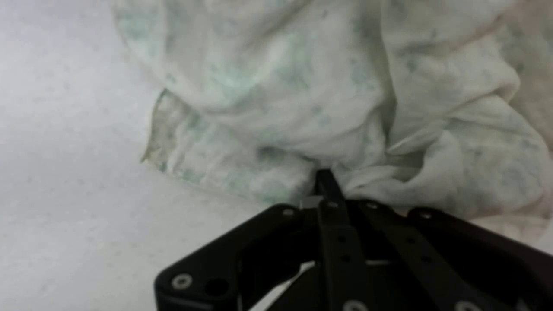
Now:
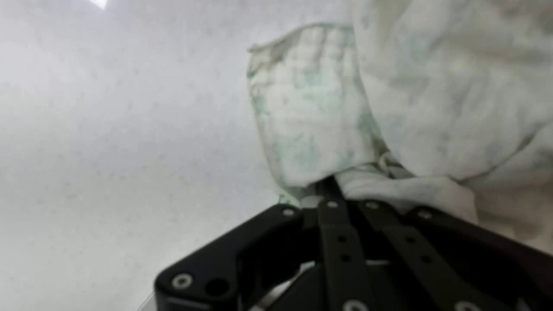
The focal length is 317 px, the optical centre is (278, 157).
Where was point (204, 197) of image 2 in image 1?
out of view
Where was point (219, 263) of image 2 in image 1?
on the gripper
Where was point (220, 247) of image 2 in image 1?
on the gripper
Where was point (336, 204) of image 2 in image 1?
on the gripper
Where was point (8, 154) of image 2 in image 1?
out of view
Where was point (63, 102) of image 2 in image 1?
out of view
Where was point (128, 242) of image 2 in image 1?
out of view
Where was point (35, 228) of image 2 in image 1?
out of view
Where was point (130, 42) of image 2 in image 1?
out of view
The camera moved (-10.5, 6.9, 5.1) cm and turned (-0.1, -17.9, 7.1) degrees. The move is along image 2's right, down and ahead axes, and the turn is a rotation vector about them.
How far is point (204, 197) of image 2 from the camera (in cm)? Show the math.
In image 1: out of view, so can't triangulate
Depth by eye ≈ 19.7 cm
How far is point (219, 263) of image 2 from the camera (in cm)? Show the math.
In image 1: it moves with the camera, so can't triangulate
Depth by eye ≈ 9.2 cm
